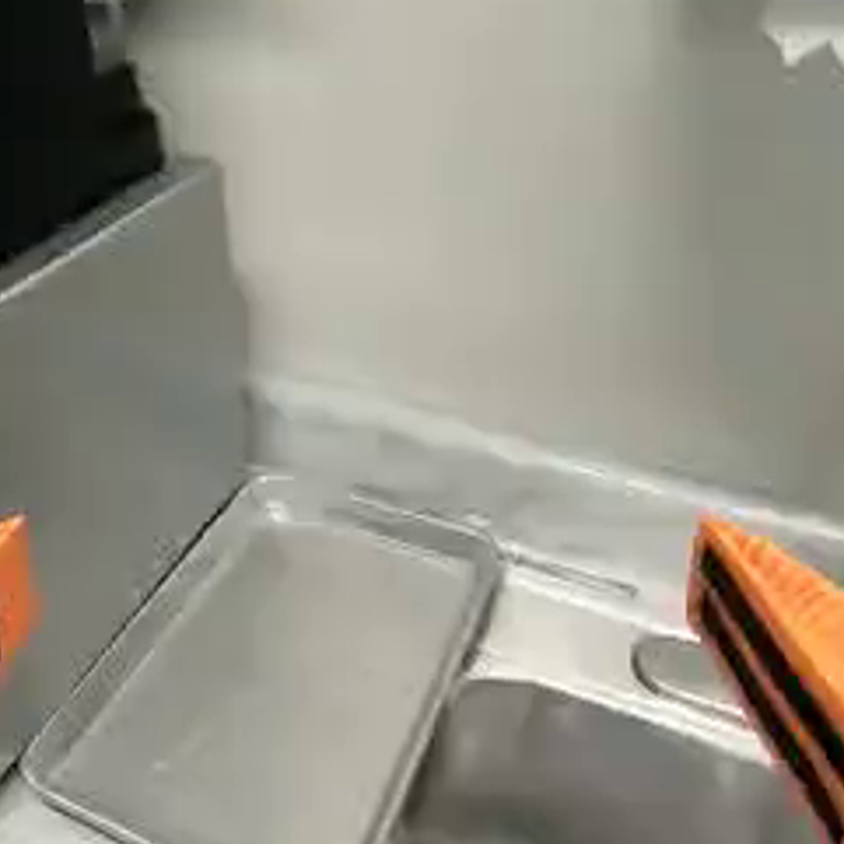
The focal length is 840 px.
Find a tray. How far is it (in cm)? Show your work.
Pixel: (246, 730)
Endpoints: (144, 606), (420, 749)
Size in the image = √((420 - 144)² + (749 - 606)²) = 311 px
Real size ≈ 23.1 cm
Distance from the camera = focal length × real size / size in the image = 840 × 23.1 / 311 = 62.4 cm
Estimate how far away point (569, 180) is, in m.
0.580
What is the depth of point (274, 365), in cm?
77.3
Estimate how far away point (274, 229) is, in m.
0.700
